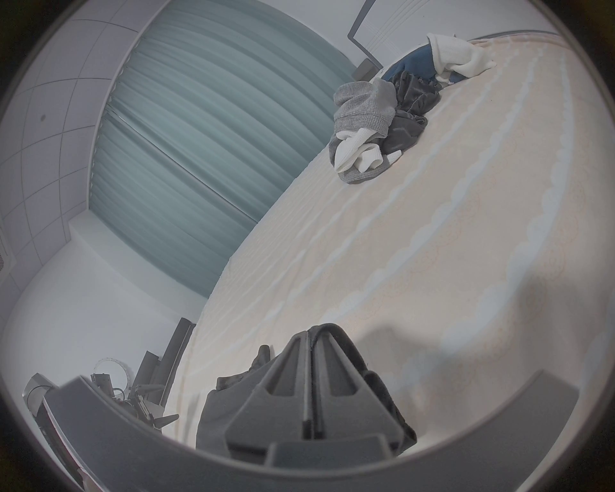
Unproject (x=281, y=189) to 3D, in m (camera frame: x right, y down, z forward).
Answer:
(-0.247, -0.529, 1.490)

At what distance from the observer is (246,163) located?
4.411ft

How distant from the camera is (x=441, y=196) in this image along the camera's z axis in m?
0.13

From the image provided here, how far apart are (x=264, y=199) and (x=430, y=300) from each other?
1.60m

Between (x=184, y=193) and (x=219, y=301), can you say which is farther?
(x=184, y=193)

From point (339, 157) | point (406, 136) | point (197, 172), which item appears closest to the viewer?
point (406, 136)

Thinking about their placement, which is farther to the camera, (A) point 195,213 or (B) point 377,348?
(A) point 195,213

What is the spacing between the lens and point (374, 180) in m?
0.24

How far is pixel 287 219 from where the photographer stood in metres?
0.55

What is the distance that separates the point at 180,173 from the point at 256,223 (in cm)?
95.1

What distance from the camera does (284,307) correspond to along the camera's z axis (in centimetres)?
23.3

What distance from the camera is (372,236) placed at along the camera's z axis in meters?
0.18

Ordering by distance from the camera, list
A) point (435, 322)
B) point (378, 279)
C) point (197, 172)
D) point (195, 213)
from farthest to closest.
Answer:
point (195, 213) > point (197, 172) > point (378, 279) > point (435, 322)

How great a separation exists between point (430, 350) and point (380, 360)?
3.5cm

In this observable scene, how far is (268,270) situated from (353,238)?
0.814 feet

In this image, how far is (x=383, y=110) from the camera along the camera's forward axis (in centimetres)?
19.2

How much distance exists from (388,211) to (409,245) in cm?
6.1

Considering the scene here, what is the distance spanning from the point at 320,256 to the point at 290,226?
0.24 metres

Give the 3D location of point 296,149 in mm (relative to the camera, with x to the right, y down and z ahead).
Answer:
(-93, -833, 1305)

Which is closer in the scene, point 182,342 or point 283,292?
point 283,292

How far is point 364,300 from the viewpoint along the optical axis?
0.14 meters

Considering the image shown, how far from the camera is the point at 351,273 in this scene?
0.556 feet

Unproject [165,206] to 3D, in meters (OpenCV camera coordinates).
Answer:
(-1.601, -0.452, 1.482)
